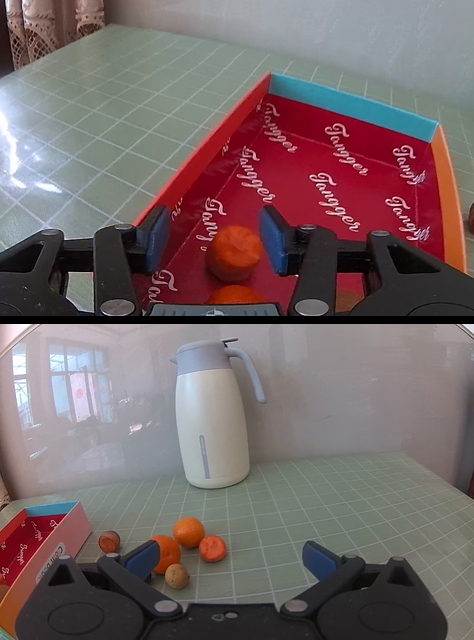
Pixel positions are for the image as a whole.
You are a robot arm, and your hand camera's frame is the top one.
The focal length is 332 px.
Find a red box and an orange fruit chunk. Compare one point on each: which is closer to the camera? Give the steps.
Red box: at (339, 146), depth ~ 29.7 cm
Orange fruit chunk: at (234, 252), depth ~ 17.6 cm
Comparison: 17.6 < 29.7
Closer: orange fruit chunk
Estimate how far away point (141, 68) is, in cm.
42.7
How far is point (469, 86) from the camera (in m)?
0.393
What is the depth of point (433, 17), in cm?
38.1
